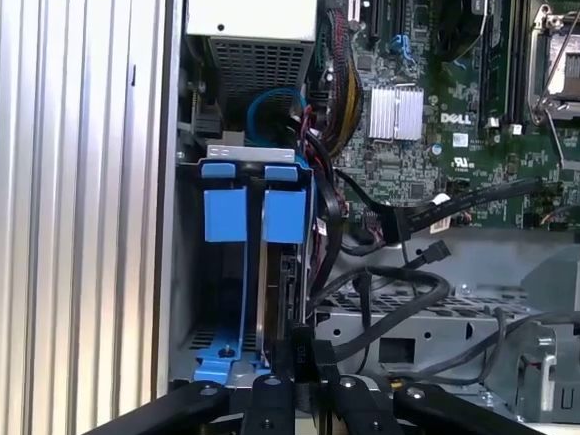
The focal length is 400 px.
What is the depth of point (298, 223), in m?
0.200
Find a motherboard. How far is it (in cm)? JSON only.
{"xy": [481, 138], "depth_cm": 33.5}
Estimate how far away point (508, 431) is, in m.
0.092
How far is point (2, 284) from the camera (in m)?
0.347
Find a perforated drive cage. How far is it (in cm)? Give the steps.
Position in the image: (254, 66)
Edges: (219, 70), (305, 75)
Span in pixels = sqrt((305 - 219)^2 + (75 - 70)^2) = 86 px
Real span ≈ 5.0 cm
Depth = focal length * real span / span in pixels = 400 * 5.0 / 86 = 23.3 cm
